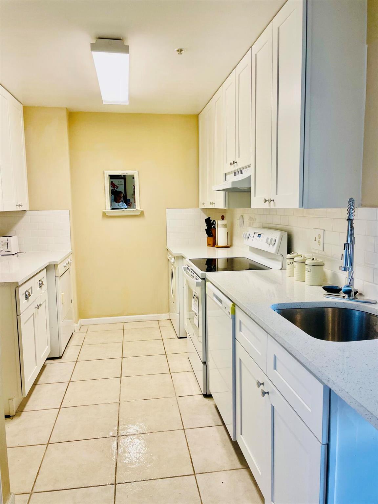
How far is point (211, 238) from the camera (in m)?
4.441
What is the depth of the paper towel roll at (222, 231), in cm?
432.0
